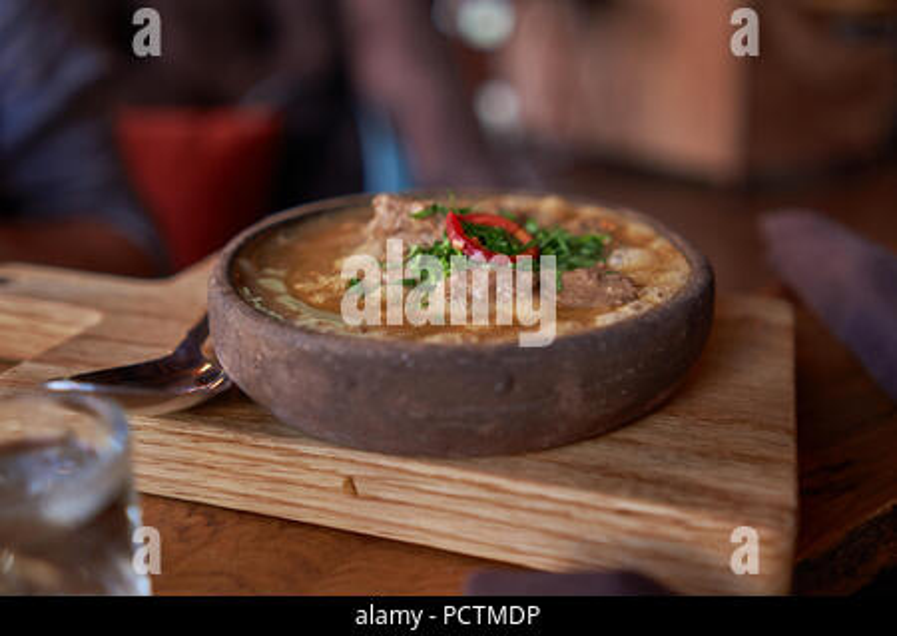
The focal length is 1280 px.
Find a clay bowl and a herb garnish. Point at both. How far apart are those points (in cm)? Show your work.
Clay bowl: at (457, 375), depth ≈ 39.3 cm
Herb garnish: at (509, 244), depth ≈ 46.9 cm
Gap across the image ≈ 4.9 cm
Depth gap = 46.9 - 39.3 = 7.6 cm
Straight-line distance = √(gap across the image² + depth gap²) = √(4.9² + 7.6²) = 9.0 cm
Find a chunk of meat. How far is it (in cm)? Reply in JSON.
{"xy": [595, 288], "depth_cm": 44.6}
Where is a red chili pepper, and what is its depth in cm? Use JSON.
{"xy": [475, 244], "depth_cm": 45.9}
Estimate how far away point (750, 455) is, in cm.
42.1
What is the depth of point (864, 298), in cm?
52.4
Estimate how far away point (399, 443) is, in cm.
41.0
